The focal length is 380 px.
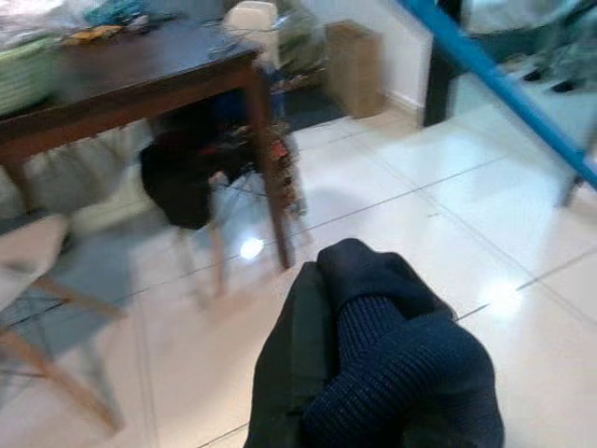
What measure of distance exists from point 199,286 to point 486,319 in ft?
2.893

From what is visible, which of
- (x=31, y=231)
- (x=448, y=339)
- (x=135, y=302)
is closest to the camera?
(x=448, y=339)

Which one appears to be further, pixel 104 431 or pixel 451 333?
pixel 104 431

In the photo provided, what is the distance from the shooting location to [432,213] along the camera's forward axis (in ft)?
4.598

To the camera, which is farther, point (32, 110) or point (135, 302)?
point (135, 302)

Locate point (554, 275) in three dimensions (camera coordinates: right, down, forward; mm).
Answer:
(739, 152, 1118)

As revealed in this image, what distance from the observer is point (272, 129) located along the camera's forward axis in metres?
1.011

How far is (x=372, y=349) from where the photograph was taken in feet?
0.223

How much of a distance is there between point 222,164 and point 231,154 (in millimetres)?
37

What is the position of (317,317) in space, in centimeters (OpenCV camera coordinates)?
(0.3, 1.9, 8.0)

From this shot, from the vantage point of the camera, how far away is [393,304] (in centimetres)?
7.7

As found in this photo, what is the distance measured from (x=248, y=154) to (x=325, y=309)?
3.191 ft

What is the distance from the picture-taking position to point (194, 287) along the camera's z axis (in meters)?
1.284

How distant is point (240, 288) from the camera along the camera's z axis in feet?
4.097

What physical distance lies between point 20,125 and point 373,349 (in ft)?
2.635

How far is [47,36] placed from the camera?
65.5 cm

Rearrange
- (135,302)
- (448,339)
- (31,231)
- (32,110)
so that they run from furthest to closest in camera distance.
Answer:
(135,302)
(31,231)
(32,110)
(448,339)

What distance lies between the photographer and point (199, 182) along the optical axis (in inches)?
39.18

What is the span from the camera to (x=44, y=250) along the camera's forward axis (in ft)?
2.730

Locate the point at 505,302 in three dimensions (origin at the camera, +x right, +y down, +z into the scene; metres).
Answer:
(0.570, 0.221, 1.072)

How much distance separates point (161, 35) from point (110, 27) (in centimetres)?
24.5

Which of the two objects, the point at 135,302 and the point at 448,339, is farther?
the point at 135,302

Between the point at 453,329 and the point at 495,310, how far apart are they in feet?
3.717
